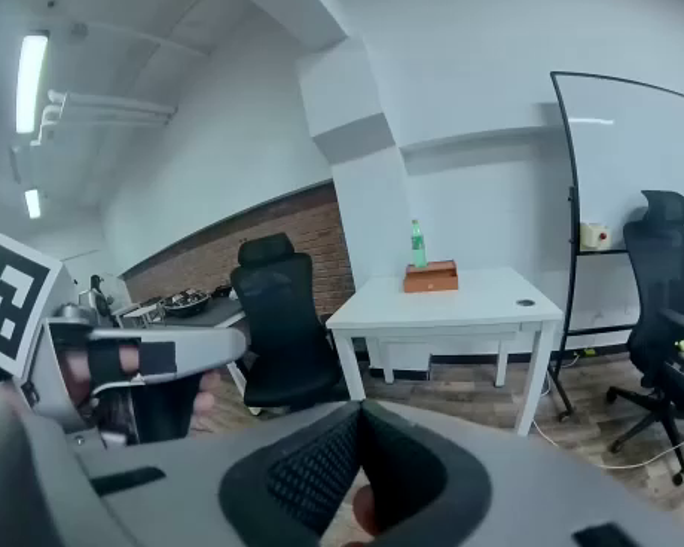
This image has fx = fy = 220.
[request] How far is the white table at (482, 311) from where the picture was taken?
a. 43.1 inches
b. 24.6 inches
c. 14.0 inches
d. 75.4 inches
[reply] b.
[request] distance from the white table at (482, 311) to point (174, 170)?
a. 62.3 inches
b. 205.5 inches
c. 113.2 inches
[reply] c.
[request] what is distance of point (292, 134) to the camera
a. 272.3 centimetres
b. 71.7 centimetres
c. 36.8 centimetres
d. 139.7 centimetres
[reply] d.
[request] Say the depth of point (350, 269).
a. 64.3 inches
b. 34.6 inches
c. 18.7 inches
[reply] a.
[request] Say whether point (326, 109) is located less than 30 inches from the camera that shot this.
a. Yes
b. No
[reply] b.
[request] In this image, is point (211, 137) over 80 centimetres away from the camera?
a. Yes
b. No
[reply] a.
